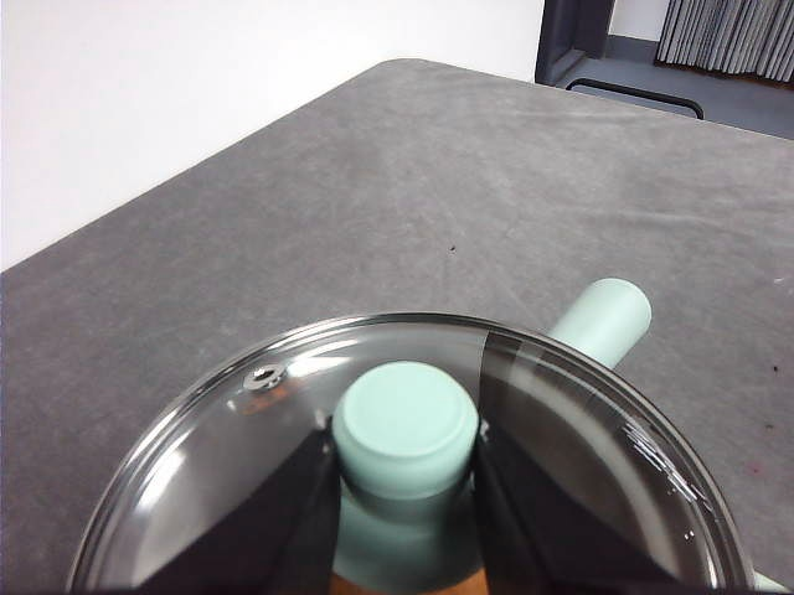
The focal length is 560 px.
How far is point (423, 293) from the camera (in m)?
0.427
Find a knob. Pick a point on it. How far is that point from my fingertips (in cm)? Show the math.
Where the fingertips would meet: pixel (406, 411), depth: about 13.3 cm
Knob: pixel (407, 430), depth: about 11.1 cm
Forward = object depth - fingertip depth = 11.1 - 13.3 = -2.2 cm
Right of the fingertips: about 0.0 cm
Down from the fingertips: about -0.1 cm
Straight-line distance = sqrt(forward^2 + right^2 + down^2) = sqrt((-2.2)^2 + 0.0^2 + (-0.1)^2) = 2.2 cm
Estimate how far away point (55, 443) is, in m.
0.326
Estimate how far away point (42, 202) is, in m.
0.450
